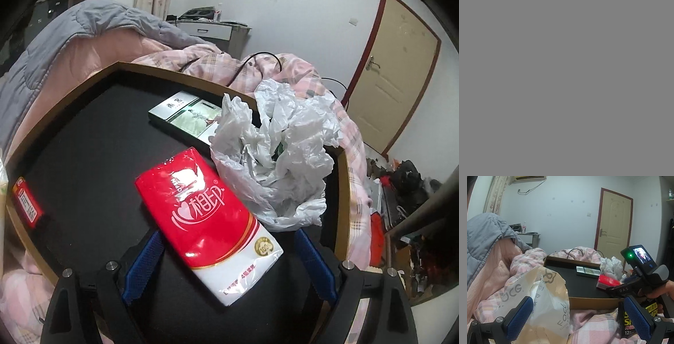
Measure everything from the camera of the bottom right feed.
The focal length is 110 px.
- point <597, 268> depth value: 41.5 centimeters.
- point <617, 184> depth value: 194.5 centimeters.
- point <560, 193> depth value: 193.4 centimeters.
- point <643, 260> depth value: 18.1 centimeters.
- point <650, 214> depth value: 154.6 centimeters.
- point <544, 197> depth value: 192.5 centimeters.
